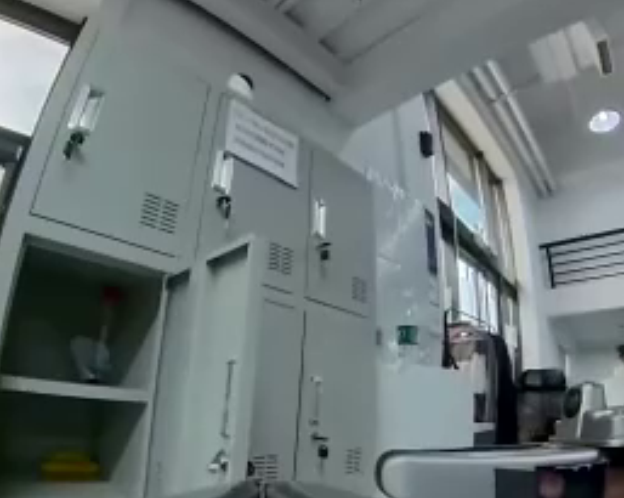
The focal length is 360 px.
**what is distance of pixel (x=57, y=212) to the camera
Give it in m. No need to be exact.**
0.48 m

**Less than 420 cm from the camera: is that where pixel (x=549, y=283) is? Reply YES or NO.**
NO

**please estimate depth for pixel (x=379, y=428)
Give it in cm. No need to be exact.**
95 cm

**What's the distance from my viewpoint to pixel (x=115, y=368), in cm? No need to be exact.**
70 cm

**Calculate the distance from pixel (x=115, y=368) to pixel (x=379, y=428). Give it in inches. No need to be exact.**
28 in

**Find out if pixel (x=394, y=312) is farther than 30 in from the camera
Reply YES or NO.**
YES

